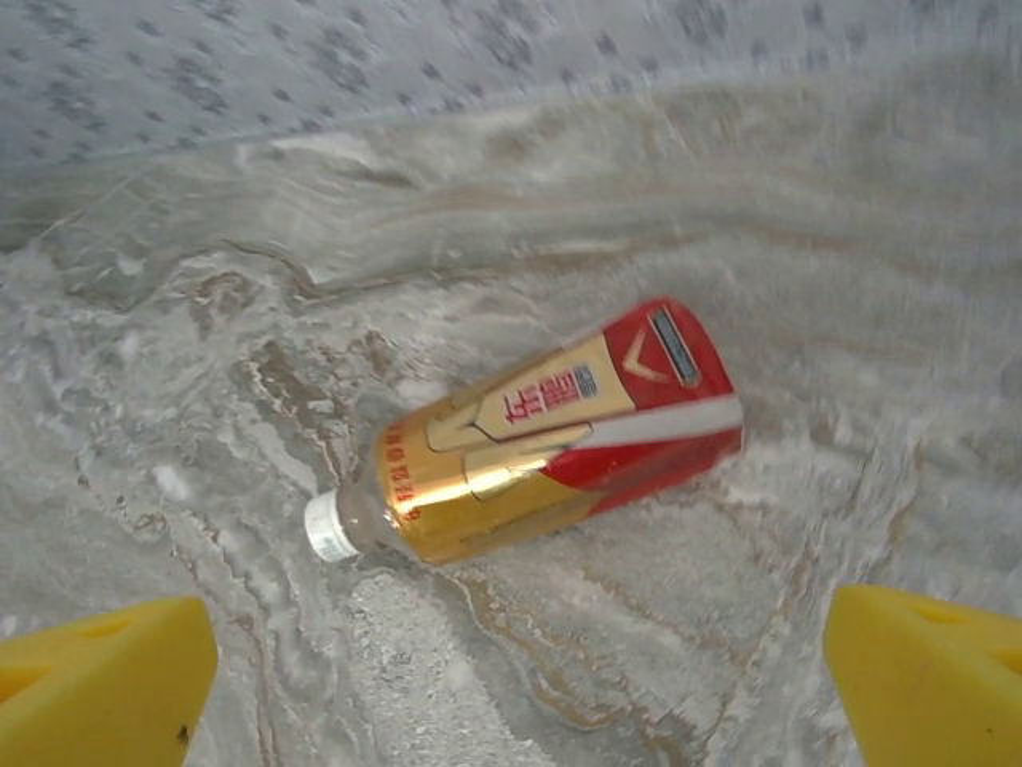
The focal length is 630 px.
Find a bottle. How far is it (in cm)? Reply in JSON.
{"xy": [615, 416], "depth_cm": 22.6}
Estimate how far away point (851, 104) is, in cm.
33.3
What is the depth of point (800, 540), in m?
0.253
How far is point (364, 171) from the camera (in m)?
0.410
